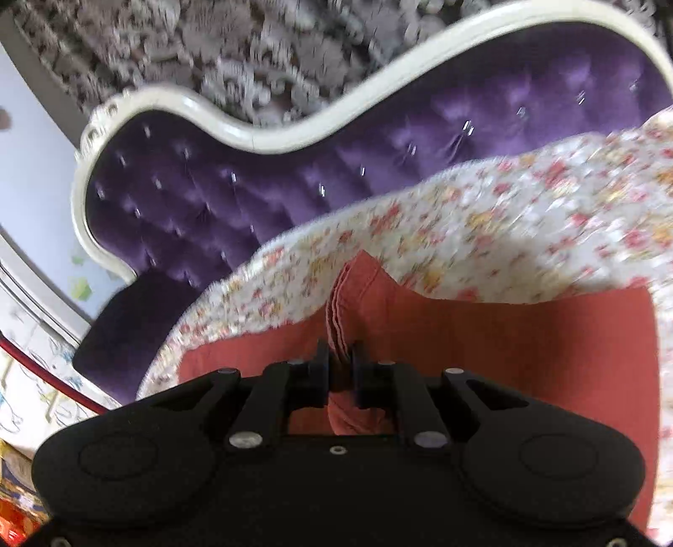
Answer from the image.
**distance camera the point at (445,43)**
It's roughly 0.346 meters from the lens.

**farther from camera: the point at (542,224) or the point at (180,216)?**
The point at (180,216) is the more distant one.

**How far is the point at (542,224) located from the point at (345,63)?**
Around 0.403 meters, point to point.

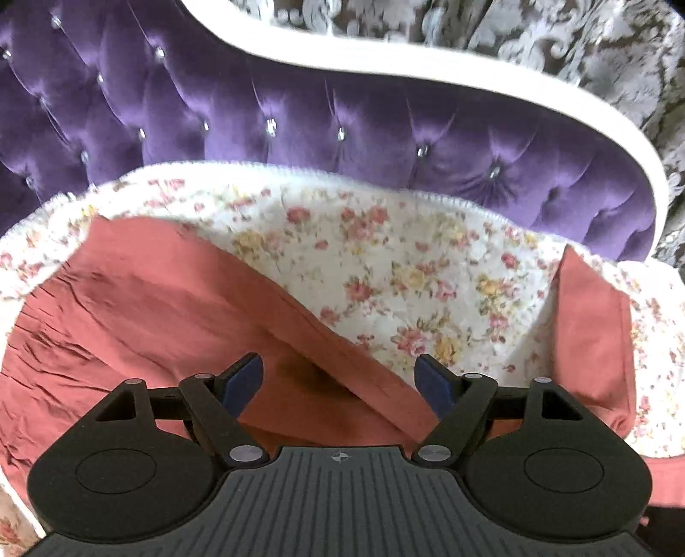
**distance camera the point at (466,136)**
It's roughly 0.333 meters from the lens.

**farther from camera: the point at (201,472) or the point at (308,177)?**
The point at (308,177) is the more distant one.

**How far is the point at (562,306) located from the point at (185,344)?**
Around 0.387 meters, point to point.

